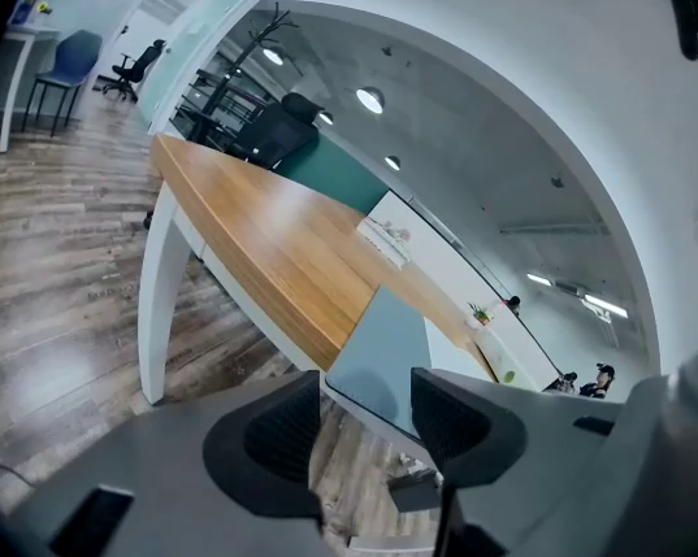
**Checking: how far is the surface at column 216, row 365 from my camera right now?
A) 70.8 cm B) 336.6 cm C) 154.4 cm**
A) 70.8 cm

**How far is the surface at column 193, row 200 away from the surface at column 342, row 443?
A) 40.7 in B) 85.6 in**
A) 40.7 in

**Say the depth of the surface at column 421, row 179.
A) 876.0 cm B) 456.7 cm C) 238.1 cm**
B) 456.7 cm

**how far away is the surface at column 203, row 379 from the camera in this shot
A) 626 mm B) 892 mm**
A) 626 mm

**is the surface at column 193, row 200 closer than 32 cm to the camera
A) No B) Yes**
B) Yes

